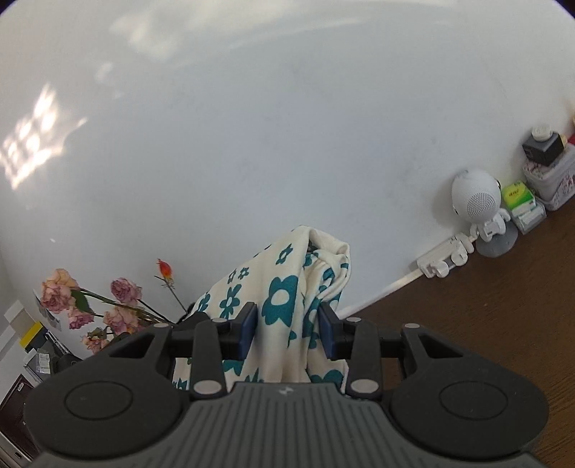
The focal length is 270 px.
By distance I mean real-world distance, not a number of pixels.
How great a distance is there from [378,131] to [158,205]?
1.522 feet

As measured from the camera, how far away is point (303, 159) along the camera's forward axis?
42.1 centimetres

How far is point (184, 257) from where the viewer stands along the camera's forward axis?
601 mm

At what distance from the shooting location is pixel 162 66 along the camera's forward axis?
1.225 feet

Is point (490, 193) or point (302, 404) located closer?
point (302, 404)

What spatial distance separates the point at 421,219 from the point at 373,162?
130mm

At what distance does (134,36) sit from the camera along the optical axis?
1.116 ft

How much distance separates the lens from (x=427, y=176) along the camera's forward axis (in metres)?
0.382

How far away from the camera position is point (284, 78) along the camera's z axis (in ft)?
1.169

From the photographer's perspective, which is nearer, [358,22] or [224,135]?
[358,22]

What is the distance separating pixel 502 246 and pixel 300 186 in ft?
1.167

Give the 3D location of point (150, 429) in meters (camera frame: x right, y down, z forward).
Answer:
(-0.027, 0.036, 0.038)

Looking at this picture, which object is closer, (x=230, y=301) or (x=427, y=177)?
(x=230, y=301)

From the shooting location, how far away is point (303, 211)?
47.2 centimetres

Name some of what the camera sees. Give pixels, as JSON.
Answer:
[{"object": "lidded container", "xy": [550, 180]}, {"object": "green box", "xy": [518, 194]}]

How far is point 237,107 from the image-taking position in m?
0.396

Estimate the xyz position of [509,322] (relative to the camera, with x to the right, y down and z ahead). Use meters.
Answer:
(0.284, 0.100, 0.245)

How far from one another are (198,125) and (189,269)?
1.116 feet
